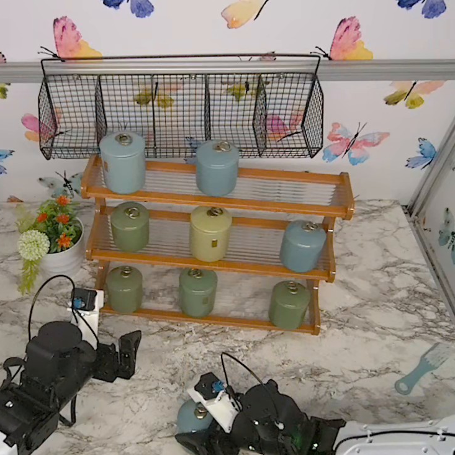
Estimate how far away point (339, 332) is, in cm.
100.8
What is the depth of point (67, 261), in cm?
102.1
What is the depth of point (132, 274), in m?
0.979
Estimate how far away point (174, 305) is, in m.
1.045
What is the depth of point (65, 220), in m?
1.006
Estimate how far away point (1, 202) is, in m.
1.252
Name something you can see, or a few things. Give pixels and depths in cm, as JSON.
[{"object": "yellow canister", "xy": [210, 225], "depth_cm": 88.1}, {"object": "wooden three-tier shelf", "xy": [256, 256], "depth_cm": 96.9}, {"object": "white pot with flowers", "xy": [53, 247], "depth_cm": 101.1}]
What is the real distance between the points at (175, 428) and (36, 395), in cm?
35.6
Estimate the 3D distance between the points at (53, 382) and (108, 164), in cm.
38.8
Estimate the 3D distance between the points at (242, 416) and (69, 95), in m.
0.711
